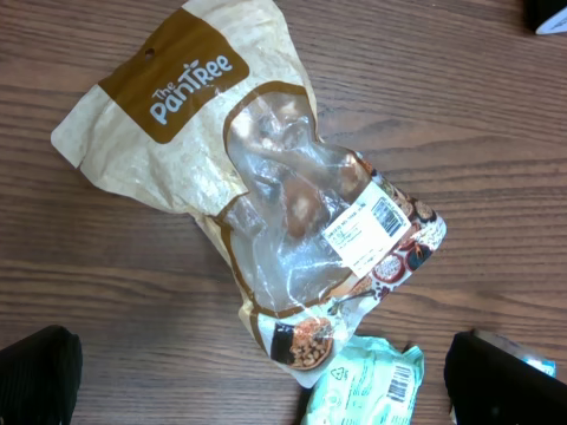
What forward advance puts the fingertips level with the snack bag at (189, 136) in meters?
0.126 m.
Ignoring left-right and up-down, how far ahead of the fingers along the gripper's axis is the little green packet at (367, 385) in meters?
0.110 m.
How far are the fingers' ends from the white barcode label at (370, 226) in meters?
0.155 m.
Looking at the image, how far left or right of the fingertips is the snack bag at (189, 136) in meters?
0.036 m to the left.
Do you need to move left to be aligned with the little green packet at (367, 385)? Reply YES or NO.
NO.
